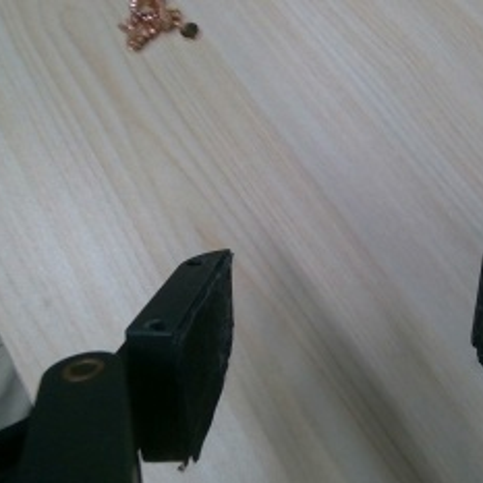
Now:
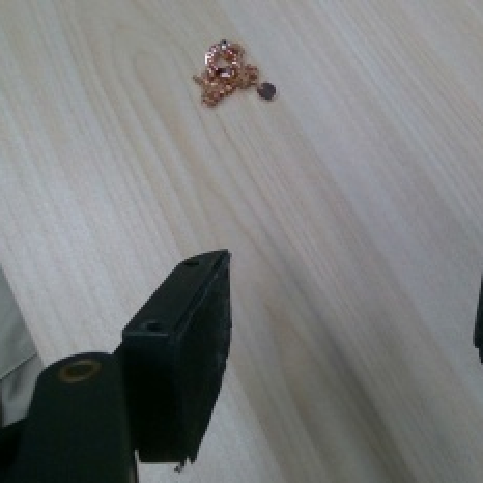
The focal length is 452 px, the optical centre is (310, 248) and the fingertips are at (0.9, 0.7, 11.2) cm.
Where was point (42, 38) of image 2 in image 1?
out of view
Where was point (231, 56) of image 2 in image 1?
[153, 2]
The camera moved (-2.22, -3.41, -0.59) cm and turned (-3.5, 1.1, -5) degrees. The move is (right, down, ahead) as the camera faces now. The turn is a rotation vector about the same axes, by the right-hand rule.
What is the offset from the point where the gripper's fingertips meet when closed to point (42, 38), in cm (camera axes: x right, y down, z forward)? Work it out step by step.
Match in image 1: out of view, so can't triangulate
Depth ≈ 16.1 cm
Right of the camera = (x − centre x) × depth / focal length = (42 − 310) × 16.1 / 452 = -9.5 cm
Down from the camera = (y − centre y) × depth / focal length = (38 − 248) × 16.1 / 452 = -7.5 cm
Offset = (right, down, depth) − fingertips = (-9.5, -7.5, 16.1) − (0.9, 0.7, 11.2) = (-10.4, -8.2, 4.9) cm
Between the fingers? no
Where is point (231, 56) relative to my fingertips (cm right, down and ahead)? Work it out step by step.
Match in image 1: (153, 2)
Lens distortion: small
Corrected for the turn = (153, 2) rotated by (3.5, -1.1, 5) degrees = (161, -51)
Shift in y = -51 − 56 = -107 px
Pixels from centre = -51 − 248 = -299 px
Depth = (focal length × move down − pixels from centre × move ahead) / shift = (452 × (-3.41) − (-299) × (-0.59)) / (-107) = (-1541.32 − 176.41) / (-107) = -1717.73 / (-107) = 16.1 cm
Right of the camera = (x − centre x) × depth / focal length = (231 − 310) × 16.1 / 452 = -2.8 cm
Down from the camera = (y − centre y) × depth / focal length = (56 − 248) × 16.1 / 452 = -6.8 cm
Offset = (right, down, depth) − fingertips = (-2.8, -6.8, 16.1) − (0.9, 0.7, 11.2) = (-3.7, -7.5, 4.9) cm
Between the fingers? no
